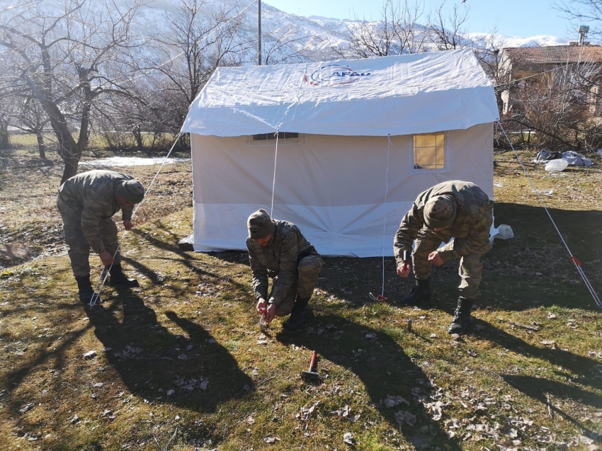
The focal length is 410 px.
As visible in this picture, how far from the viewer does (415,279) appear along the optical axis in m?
5.52

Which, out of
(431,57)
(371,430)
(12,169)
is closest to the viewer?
(371,430)

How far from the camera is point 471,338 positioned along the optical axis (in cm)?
421

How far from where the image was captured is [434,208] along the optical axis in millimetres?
3842

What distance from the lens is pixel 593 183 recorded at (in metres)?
11.6

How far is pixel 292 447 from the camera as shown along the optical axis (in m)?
2.93

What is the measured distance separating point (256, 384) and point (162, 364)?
1.04 metres

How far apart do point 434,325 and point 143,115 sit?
29.6ft

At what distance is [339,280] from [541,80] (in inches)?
714

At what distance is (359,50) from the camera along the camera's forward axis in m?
18.2

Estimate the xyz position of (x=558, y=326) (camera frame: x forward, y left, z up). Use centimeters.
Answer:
(444, -282, -110)

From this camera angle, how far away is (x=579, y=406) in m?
3.15

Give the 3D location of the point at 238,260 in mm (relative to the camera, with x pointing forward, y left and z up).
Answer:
(7055, 1091, -604)

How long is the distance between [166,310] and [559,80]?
67.5 ft

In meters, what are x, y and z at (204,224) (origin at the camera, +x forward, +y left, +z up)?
(7.57, 1.81, 0.03)

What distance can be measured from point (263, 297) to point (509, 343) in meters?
2.56

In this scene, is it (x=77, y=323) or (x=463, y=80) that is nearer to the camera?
(x=77, y=323)

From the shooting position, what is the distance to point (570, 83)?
1385 cm

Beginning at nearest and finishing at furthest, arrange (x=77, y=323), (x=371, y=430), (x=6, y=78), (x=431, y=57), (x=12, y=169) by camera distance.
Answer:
(x=371, y=430) → (x=77, y=323) → (x=6, y=78) → (x=431, y=57) → (x=12, y=169)

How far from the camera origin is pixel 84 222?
4906 millimetres

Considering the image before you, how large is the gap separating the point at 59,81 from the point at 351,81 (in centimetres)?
562

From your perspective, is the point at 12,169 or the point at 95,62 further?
the point at 12,169

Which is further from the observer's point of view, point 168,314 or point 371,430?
point 168,314
